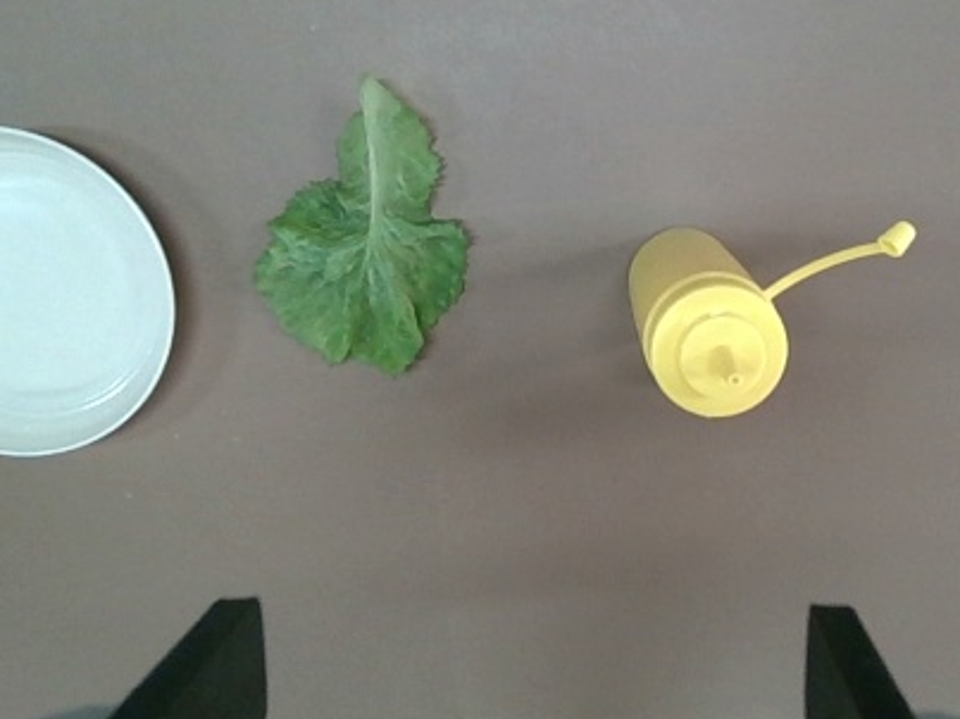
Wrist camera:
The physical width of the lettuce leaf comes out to 0.112 meters.
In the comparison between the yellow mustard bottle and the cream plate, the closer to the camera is the yellow mustard bottle.
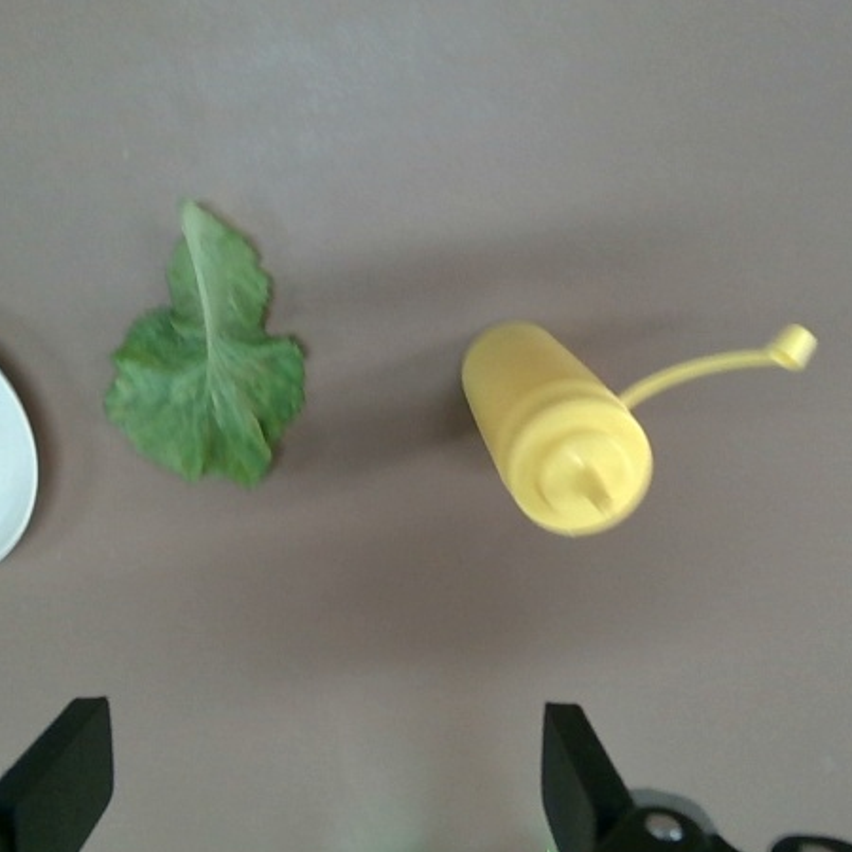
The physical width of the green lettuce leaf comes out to 0.110 meters.
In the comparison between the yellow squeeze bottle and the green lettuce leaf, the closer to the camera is the yellow squeeze bottle.
